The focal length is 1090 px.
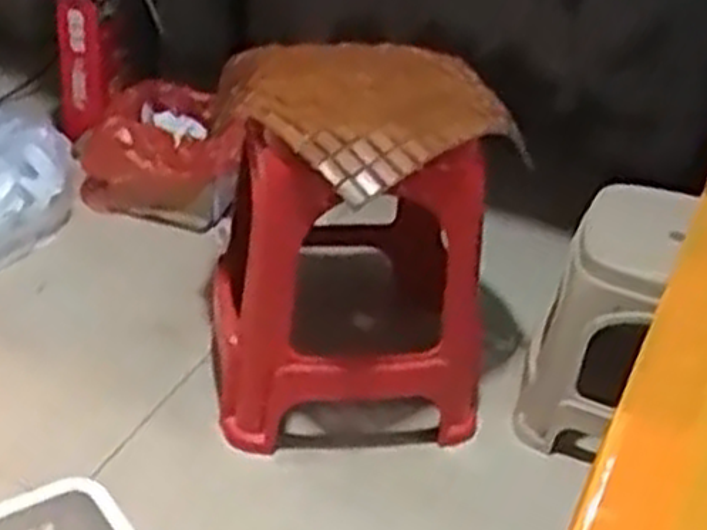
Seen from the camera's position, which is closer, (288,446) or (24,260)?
(288,446)

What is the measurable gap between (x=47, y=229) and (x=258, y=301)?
1.846 ft

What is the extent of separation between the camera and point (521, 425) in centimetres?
144.9

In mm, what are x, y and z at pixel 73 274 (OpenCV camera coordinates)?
(-413, 15, 1586)

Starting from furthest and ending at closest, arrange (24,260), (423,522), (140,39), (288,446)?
(140,39) → (24,260) → (288,446) → (423,522)

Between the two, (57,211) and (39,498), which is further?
(57,211)

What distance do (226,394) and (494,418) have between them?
0.364 m

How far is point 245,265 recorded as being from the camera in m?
1.343

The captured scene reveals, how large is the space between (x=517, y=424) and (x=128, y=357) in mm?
532

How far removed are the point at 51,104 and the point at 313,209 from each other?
97.4 centimetres

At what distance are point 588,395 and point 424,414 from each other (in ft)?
0.697

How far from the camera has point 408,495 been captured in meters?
1.287

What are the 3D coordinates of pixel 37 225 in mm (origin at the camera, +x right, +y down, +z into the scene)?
(-514, -65, 1749)

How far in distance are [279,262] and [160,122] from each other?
588mm

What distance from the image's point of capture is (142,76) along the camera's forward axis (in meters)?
1.858

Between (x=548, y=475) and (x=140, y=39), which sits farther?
(x=140, y=39)

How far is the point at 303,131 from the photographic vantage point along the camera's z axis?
1131 millimetres

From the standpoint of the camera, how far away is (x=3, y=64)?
6.856ft

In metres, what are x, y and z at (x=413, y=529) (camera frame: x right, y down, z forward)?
(0.069, 0.305, 1.259)

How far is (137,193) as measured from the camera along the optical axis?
176.3 cm

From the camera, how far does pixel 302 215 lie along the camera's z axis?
48.14 inches

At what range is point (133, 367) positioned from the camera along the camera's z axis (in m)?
1.469

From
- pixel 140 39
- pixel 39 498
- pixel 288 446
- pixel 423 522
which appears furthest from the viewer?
pixel 140 39
